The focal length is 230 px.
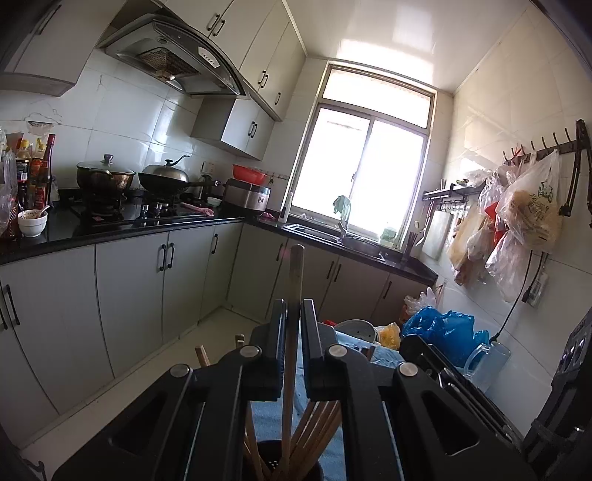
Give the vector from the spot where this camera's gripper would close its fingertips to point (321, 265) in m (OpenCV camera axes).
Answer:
(0.187, 0.086, 1.398)

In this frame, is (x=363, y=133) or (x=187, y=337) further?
(x=363, y=133)

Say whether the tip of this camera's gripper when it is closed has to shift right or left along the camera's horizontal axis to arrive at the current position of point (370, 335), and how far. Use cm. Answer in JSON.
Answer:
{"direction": "right", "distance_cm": 30.9}

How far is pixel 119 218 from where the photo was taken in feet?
2.355

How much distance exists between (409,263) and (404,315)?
0.639 metres

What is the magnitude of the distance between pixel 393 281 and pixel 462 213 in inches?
25.97

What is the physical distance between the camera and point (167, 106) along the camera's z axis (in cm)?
107.6

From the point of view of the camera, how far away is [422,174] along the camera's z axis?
5.711 ft

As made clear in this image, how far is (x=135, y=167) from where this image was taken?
1.066 metres

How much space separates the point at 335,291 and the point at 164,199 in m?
1.223

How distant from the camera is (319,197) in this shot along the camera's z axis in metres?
2.127

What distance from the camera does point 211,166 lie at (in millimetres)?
1808

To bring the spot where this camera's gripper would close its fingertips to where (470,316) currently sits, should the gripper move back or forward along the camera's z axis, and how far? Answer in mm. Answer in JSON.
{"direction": "forward", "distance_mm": 496}

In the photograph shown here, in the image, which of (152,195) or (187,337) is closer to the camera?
(152,195)

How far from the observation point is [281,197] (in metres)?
2.089

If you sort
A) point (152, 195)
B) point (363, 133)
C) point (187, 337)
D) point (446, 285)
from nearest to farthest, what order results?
1. point (152, 195)
2. point (446, 285)
3. point (187, 337)
4. point (363, 133)

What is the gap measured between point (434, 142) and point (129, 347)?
2681 mm

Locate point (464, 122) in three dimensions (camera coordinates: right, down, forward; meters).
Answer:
(1.409, -1.035, 1.271)

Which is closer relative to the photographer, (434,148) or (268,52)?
(268,52)

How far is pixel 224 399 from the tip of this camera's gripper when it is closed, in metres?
0.083

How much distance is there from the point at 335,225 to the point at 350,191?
13.71 inches

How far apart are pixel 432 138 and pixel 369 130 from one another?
2.053ft

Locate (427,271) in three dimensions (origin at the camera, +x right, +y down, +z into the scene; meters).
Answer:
(0.994, 0.181, 1.486)

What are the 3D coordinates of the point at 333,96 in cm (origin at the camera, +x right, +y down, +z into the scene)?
(40.8, -155.0, 193.0)

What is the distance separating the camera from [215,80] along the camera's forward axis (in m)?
0.913

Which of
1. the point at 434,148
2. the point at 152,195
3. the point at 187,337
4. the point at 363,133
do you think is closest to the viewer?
the point at 152,195

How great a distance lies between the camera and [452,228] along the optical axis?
1277 mm
